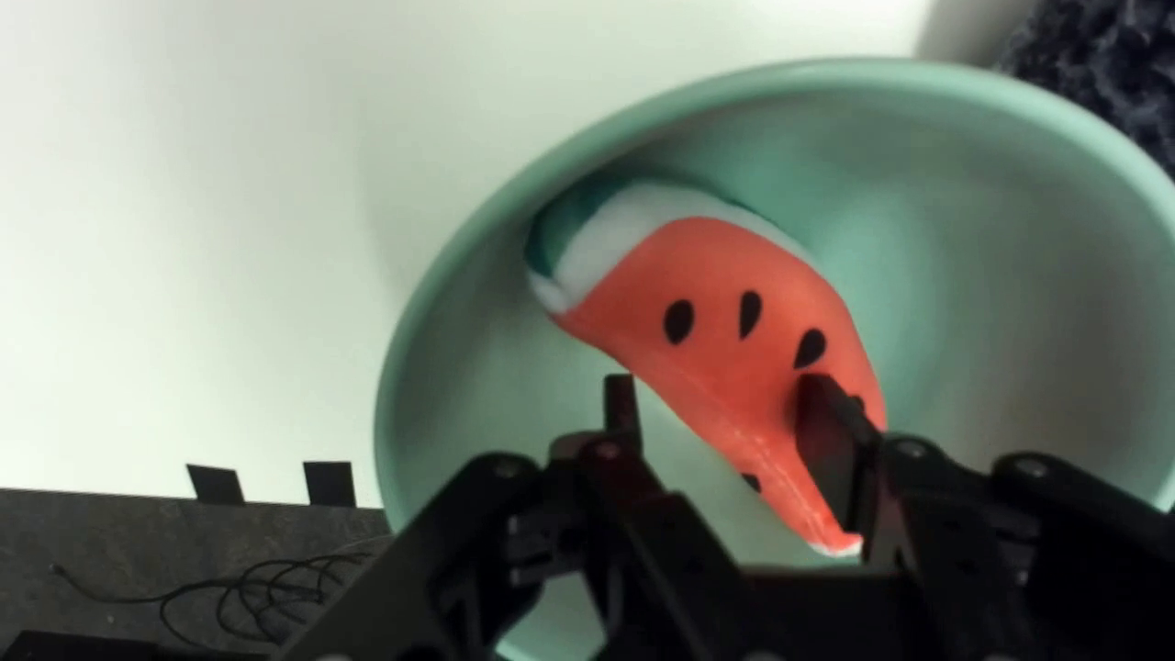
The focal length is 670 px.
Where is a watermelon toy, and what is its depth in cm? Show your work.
Position in the image: (675, 281)
Opposite edges: (674, 410), (806, 259)
Apparent size = sqrt((806 - 674)^2 + (410 - 259)^2) = 201 px
True size: about 4.8 cm
Distance = focal length * true size / apparent size = 670 * 4.8 / 201 = 16.0 cm
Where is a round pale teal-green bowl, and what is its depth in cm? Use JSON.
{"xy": [977, 209], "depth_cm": 15.1}
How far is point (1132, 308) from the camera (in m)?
0.132
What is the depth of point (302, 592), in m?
1.360
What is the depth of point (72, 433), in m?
0.239
